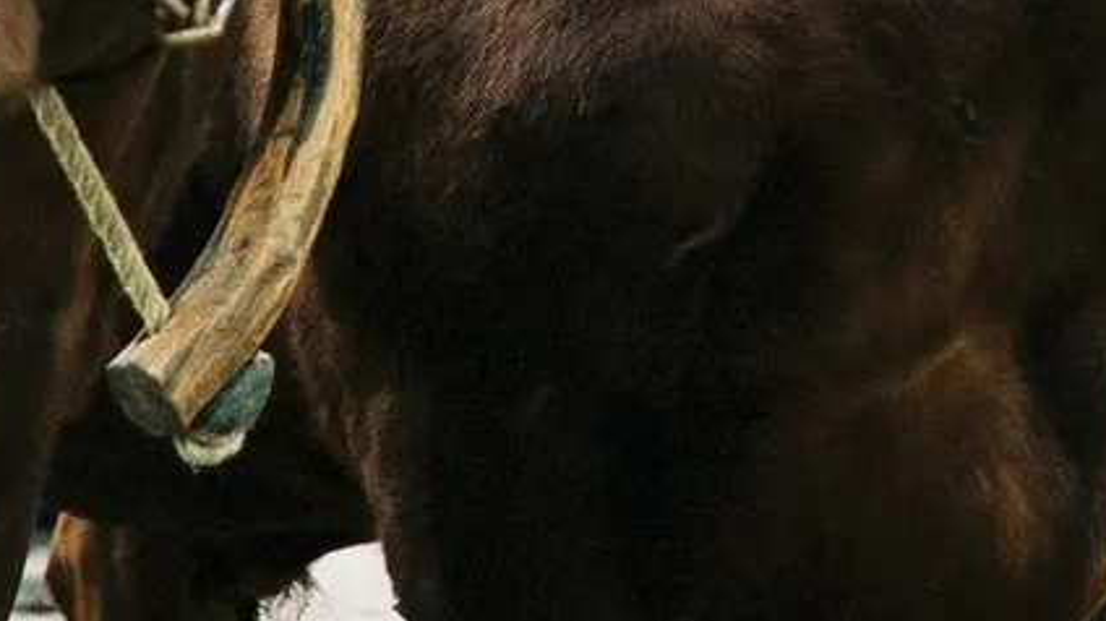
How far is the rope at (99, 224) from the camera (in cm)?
366.0
